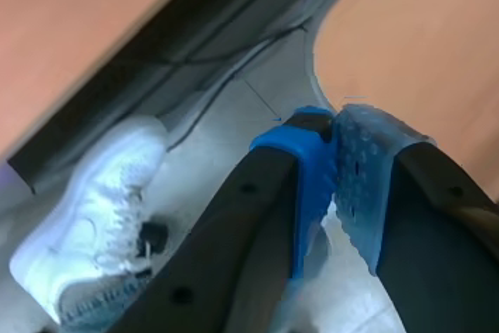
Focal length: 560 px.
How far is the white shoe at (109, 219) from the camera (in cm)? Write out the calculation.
Real span ≈ 25.2 cm
Edges: (45, 309), (167, 139)
Span in pixels = √((167 - 45)² + (309 - 139)²) = 209 px
Depth = focal length × real span / span in pixels = 560 × 25.2 / 209 = 67.5 cm
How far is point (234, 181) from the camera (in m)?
0.093
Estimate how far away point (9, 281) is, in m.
1.324
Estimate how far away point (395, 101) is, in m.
0.384
